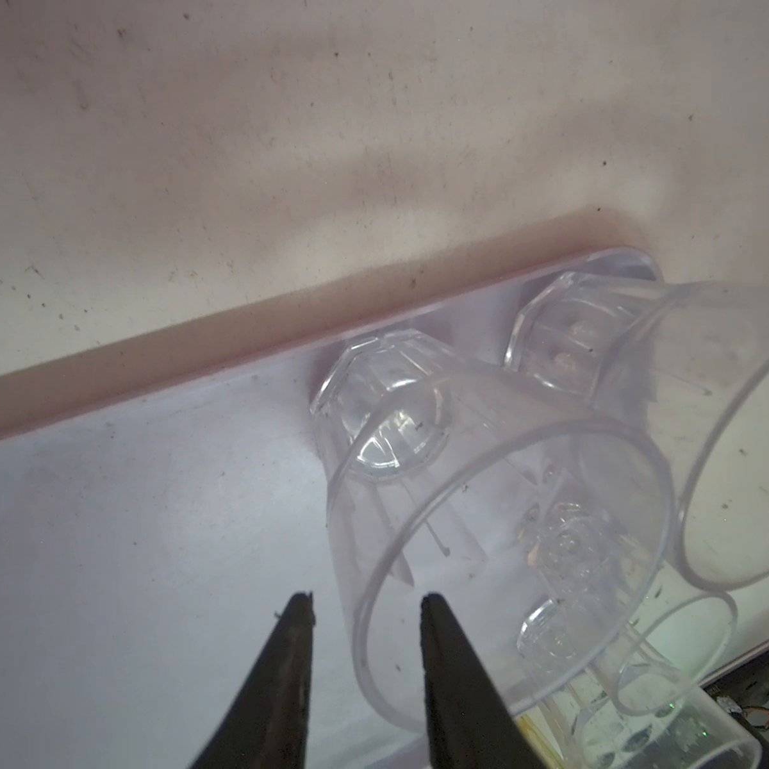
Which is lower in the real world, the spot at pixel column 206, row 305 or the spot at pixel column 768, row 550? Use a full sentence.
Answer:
The one that's lower is the spot at pixel column 206, row 305.
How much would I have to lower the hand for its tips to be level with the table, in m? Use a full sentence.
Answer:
The tool tip's height over the table is 0.08 meters.
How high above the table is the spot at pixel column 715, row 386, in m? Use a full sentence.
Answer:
Measured up from the table, the spot at pixel column 715, row 386 is at 0.09 meters.
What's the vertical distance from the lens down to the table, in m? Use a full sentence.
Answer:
The camera is 0.15 meters above the table.
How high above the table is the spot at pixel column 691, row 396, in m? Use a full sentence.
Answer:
Measured up from the table, the spot at pixel column 691, row 396 is at 0.08 meters.
